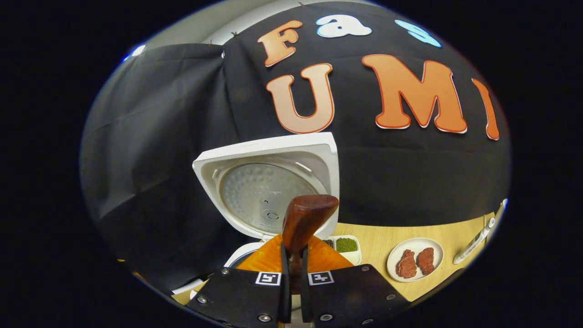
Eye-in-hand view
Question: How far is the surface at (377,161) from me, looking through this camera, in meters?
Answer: 0.448

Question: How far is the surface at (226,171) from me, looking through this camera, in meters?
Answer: 0.209

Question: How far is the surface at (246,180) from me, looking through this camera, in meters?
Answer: 0.213

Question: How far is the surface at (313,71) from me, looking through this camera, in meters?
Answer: 0.437

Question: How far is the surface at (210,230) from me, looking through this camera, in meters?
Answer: 0.840

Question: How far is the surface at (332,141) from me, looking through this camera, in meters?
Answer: 0.161

